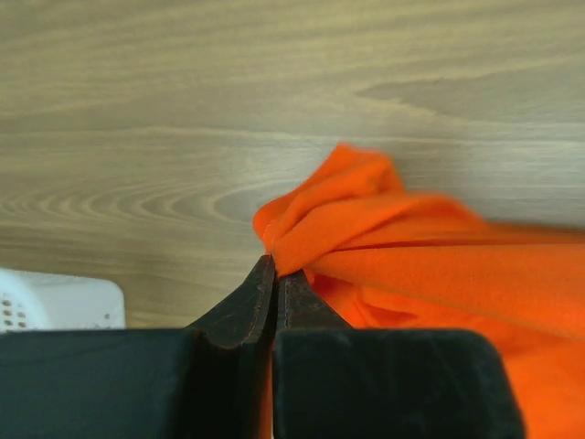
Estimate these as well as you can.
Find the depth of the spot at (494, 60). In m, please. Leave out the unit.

0.212

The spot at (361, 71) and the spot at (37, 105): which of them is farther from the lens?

spot at (37, 105)

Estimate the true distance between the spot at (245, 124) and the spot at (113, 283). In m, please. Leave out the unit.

0.167

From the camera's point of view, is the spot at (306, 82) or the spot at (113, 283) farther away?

spot at (113, 283)

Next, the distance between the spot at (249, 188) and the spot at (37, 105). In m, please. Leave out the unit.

0.198

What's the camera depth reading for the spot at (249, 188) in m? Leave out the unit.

0.260

